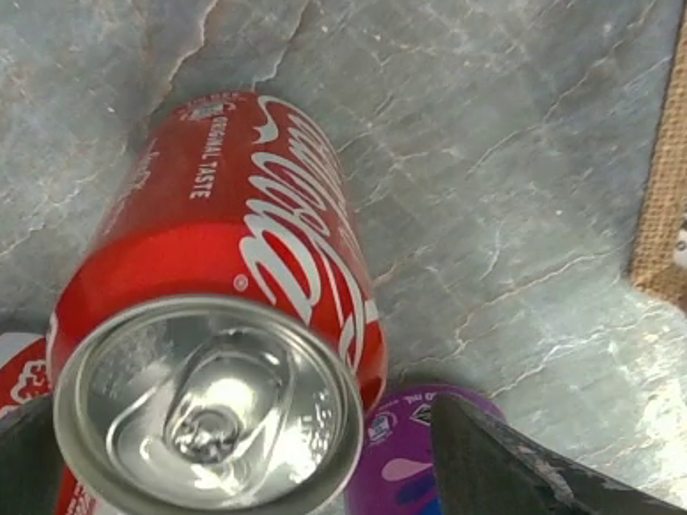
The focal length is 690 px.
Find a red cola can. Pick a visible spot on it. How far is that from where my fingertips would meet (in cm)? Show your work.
Where the fingertips would meet: pixel (244, 403), depth ~ 14.9 cm
Red cola can: pixel (218, 349), depth ~ 11.3 cm
Ahead = object depth - fingertip depth = 11.3 - 14.9 = -3.6 cm
Right of the fingertips ~ -0.4 cm
Down from the fingertips ~ -1.3 cm
Distance = sqrt(ahead**2 + right**2 + down**2) = sqrt((-3.6)**2 + (-0.4)**2 + (-1.3)**2) = 3.8 cm
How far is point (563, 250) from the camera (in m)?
0.224
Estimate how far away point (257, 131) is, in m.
0.163
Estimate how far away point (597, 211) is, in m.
0.217
